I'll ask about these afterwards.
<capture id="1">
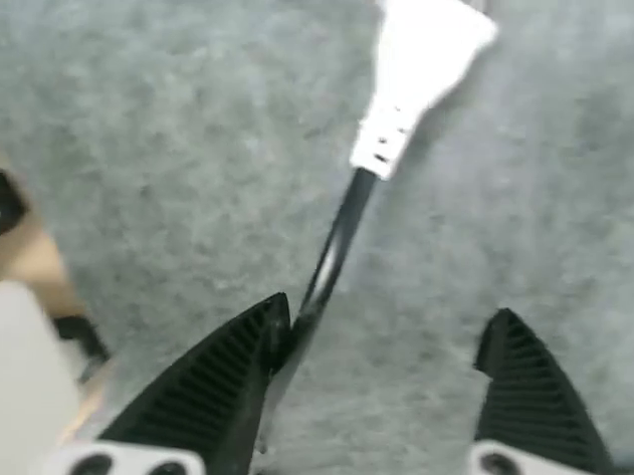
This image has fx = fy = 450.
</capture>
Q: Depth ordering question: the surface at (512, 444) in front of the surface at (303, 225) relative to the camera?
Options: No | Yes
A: Yes
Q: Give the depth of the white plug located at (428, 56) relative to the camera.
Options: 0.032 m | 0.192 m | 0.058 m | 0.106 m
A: 0.106 m
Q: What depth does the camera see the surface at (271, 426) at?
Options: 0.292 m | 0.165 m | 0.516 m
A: 0.165 m
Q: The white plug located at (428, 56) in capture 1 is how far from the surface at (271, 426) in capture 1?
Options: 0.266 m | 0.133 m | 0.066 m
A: 0.133 m
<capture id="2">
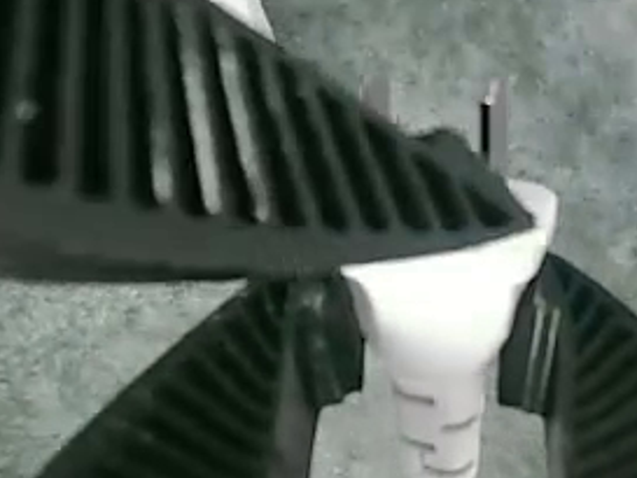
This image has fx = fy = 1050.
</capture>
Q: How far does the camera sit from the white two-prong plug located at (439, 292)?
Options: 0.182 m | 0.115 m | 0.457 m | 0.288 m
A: 0.115 m
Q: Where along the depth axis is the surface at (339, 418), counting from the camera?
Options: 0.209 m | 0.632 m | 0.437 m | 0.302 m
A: 0.209 m
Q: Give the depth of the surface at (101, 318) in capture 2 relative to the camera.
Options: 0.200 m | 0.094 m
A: 0.200 m
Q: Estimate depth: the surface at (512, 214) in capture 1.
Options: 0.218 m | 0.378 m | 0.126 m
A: 0.126 m
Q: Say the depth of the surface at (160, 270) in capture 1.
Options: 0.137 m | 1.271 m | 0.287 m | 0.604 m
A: 0.137 m
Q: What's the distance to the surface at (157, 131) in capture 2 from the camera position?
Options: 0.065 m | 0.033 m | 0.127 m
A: 0.065 m
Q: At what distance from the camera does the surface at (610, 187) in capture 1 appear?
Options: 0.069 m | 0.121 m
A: 0.121 m
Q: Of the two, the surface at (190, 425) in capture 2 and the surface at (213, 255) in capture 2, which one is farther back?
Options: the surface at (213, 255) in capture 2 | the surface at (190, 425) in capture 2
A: the surface at (190, 425) in capture 2
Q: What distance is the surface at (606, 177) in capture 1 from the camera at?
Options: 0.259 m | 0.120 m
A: 0.120 m
